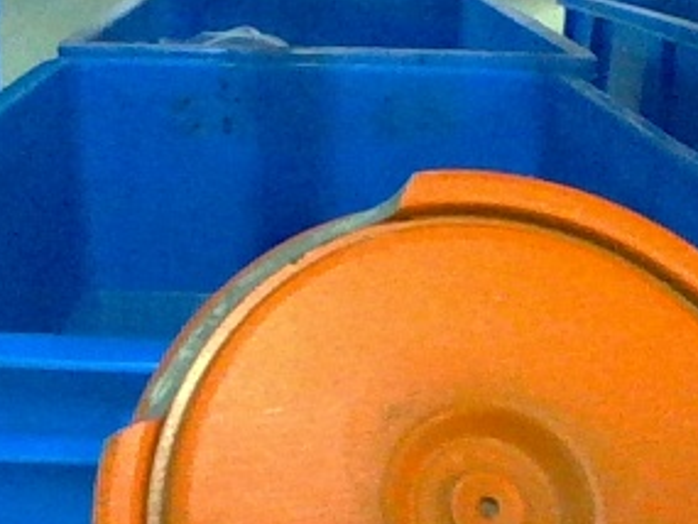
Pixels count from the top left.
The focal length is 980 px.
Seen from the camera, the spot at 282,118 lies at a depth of 62.1 cm.
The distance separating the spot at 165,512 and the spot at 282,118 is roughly 56.8 cm.
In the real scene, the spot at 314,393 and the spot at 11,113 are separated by 44.5 cm, point to point.
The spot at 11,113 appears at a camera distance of 46.9 cm.
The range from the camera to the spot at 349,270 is 6.6 cm.
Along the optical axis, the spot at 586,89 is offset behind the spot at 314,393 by 52.3 cm.
